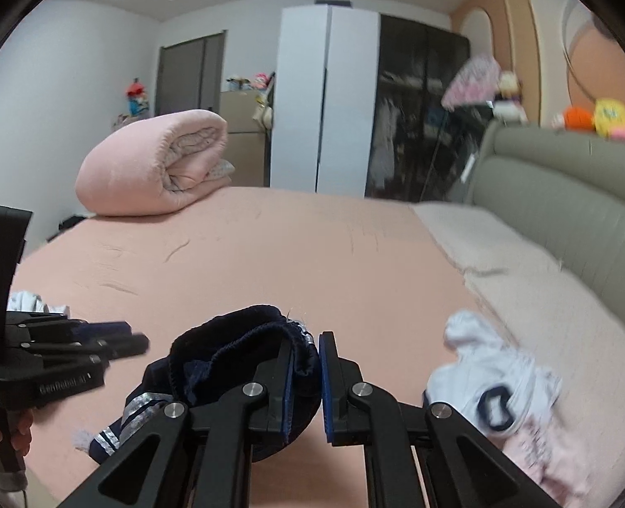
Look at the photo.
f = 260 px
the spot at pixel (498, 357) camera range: 27.3 centimetres
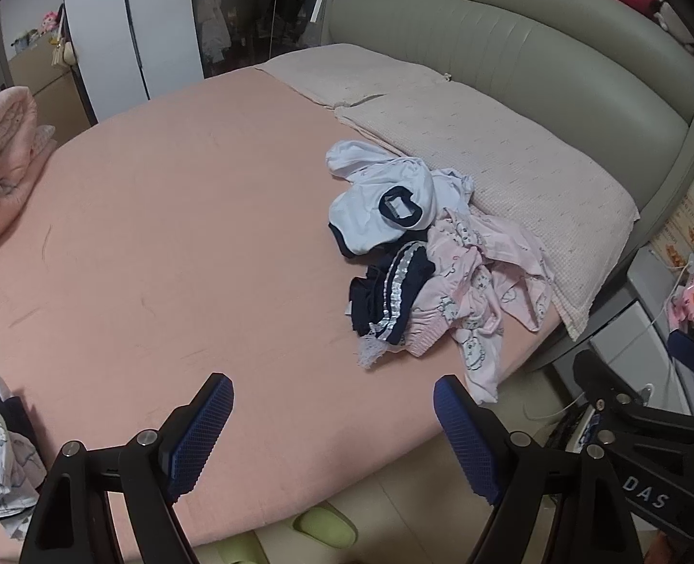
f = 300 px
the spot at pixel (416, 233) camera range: 36.6 centimetres
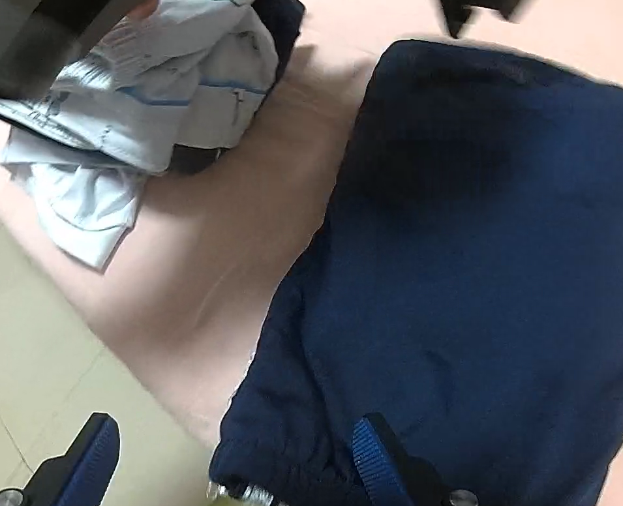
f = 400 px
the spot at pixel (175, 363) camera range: 21.6 centimetres
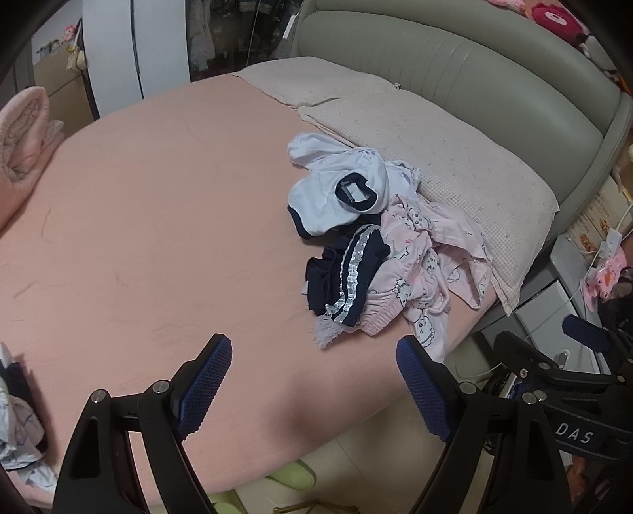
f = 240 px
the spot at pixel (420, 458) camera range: 55.5 centimetres
